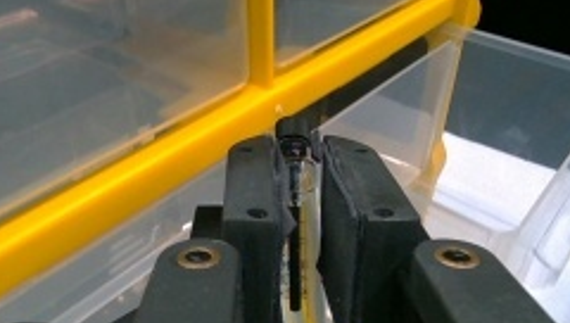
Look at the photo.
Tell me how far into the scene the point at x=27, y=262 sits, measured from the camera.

10.4 centimeters

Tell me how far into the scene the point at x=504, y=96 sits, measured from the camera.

23.2 centimeters

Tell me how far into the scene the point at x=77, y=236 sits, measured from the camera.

11.2 centimeters

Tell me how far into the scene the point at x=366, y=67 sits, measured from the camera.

19.0 centimeters

